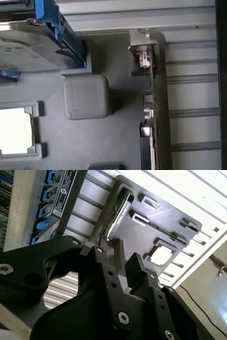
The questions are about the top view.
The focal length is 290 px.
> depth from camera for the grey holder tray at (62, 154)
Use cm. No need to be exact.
Roughly 33 centimeters.
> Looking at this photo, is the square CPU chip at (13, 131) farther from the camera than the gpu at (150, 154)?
yes
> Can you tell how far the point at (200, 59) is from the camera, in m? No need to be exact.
Depth: 0.33 meters.
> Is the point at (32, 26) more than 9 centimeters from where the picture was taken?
yes
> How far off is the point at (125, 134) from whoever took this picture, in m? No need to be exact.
Roughly 0.33 meters.
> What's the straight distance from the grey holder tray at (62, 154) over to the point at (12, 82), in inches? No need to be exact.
4 inches
